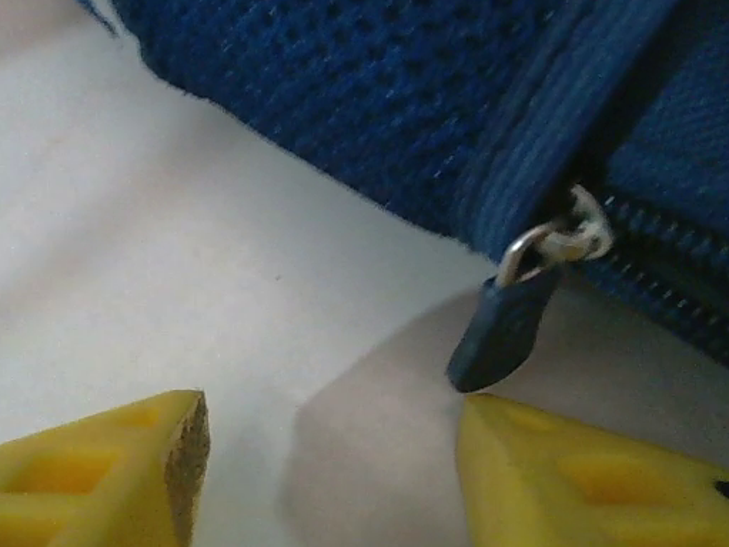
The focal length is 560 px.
Does the zipper @ [711, 289] need moving right or left to be centred horizontally in the frame?

left

Hey, how would you shift the bag @ [474, 39] so it ends up where the zipper @ [711, 289] is? Use the camera's left/right, up/down and forward/back.

right 1.0 in, down 1.0 in and back 0.0 in

